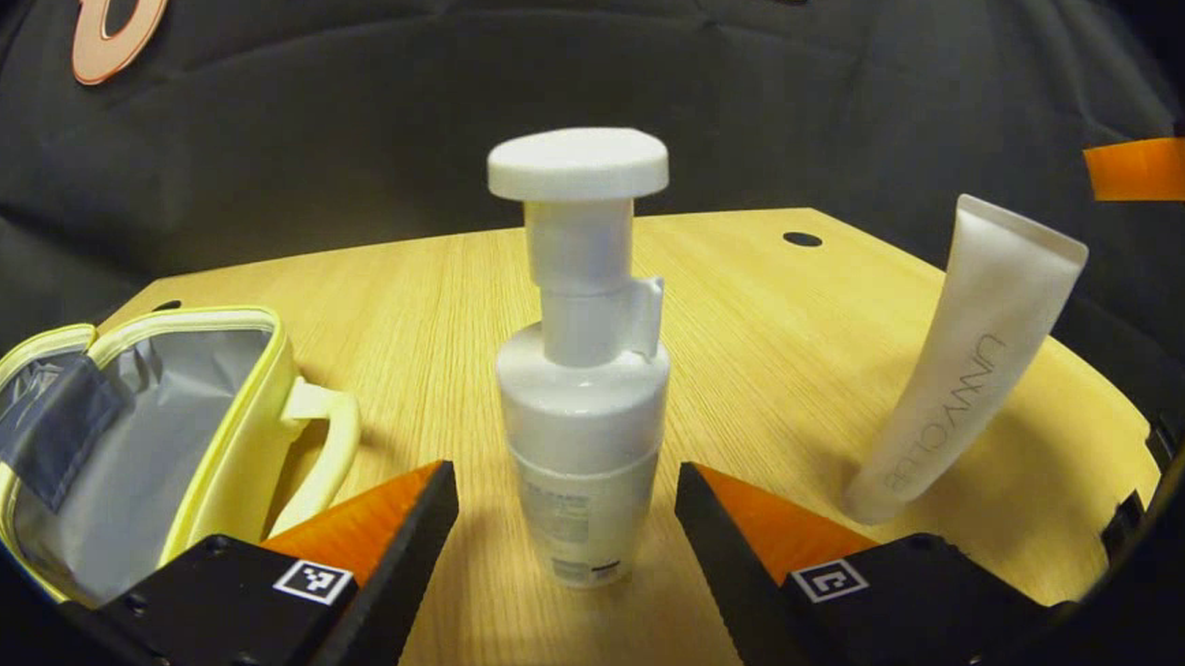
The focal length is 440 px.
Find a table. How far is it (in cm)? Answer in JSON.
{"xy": [758, 341], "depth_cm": 31.4}
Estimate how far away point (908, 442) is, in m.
0.133
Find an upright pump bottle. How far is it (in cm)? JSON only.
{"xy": [582, 399], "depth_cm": 9.8}
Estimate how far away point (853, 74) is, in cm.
51.6
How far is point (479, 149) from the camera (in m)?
0.498
